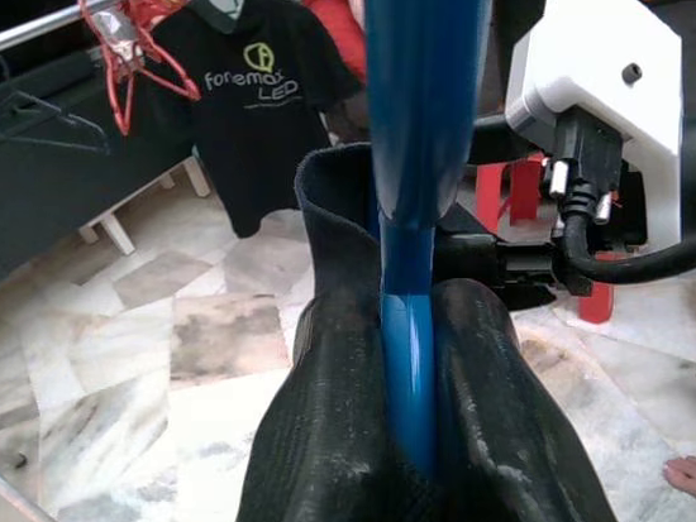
Q1. nearer the camera? the spot at (591, 321) or the spot at (581, 137)
A) the spot at (581, 137)
B) the spot at (591, 321)
A1. A

Q2. Please report the distance between the lens and the spot at (430, 201).
A) 0.3 inches
B) 1.2 inches
C) 0.6 inches
D) 2.7 inches
A2. D

Q3. Compare the depth of the spot at (557, 65) and the spot at (656, 340). Which is farther?
A) the spot at (557, 65)
B) the spot at (656, 340)
A3. B

Q4. how far between the spot at (581, 137) and the spot at (656, 340)
A) 43.5 inches
B) 68.2 inches
A4. A

Q5. In this photo, does the spot at (46, 407) lie less than 100 inches from the point the shot was taken from?
A) Yes
B) No
A5. A

Q6. Report the depth value at the spot at (284, 97).
A) 103.4 inches
B) 48.3 inches
A6. B

